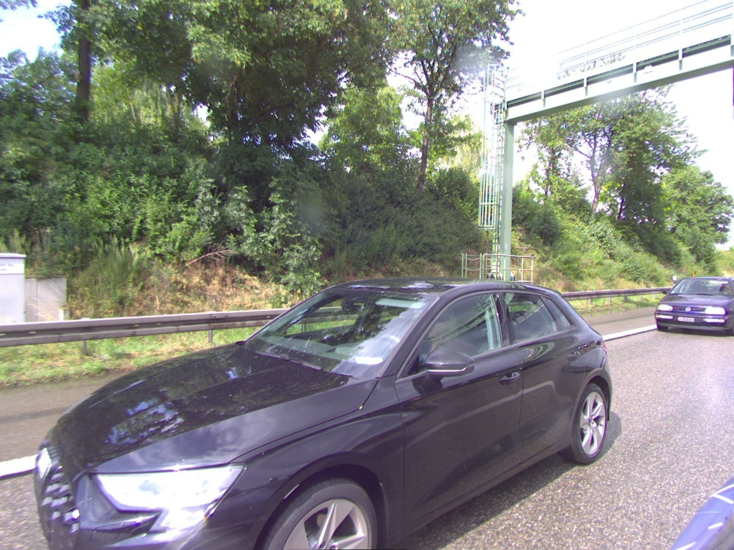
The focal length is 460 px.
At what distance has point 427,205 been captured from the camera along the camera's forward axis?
21104 mm

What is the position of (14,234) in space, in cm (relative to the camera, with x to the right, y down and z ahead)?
(-746, -82, 952)

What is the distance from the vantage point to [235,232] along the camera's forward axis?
536 inches

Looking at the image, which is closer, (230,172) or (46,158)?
(46,158)

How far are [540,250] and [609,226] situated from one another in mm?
14612

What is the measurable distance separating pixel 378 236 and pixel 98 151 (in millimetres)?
8731

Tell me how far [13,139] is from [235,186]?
5107 millimetres

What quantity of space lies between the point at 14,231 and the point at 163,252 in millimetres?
2990

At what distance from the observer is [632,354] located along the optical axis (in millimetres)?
8279

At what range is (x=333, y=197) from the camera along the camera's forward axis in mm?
15809

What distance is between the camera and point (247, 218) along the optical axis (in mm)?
12515

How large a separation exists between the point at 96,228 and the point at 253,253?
3748 mm

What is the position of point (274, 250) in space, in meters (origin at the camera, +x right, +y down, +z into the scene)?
(-2.75, -0.71, 13.40)

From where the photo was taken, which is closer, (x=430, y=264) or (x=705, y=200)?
(x=430, y=264)

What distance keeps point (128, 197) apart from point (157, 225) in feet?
3.93

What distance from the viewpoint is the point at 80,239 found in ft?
33.6

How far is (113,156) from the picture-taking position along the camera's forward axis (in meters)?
12.5

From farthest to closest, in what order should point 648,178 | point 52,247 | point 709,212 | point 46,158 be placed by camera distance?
1. point 709,212
2. point 648,178
3. point 46,158
4. point 52,247

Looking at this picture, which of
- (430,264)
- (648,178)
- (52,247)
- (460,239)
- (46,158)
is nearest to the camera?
(52,247)

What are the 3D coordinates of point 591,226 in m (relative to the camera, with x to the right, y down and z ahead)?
(15.29, -3.16, 31.23)

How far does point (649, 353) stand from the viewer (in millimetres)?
8341

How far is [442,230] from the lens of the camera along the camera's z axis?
773 inches

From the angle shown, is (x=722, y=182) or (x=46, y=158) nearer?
(x=46, y=158)
